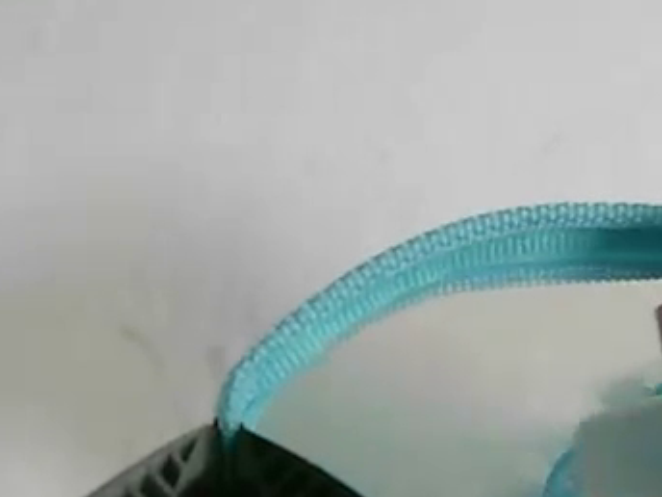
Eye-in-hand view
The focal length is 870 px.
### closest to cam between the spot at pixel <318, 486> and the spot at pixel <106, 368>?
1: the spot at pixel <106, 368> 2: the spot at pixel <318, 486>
2

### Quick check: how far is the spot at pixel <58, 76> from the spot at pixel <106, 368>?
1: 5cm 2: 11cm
2

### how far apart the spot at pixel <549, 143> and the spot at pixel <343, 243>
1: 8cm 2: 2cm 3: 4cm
1

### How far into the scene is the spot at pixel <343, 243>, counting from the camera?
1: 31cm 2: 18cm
1

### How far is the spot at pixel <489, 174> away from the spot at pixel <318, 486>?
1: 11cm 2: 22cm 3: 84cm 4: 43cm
2

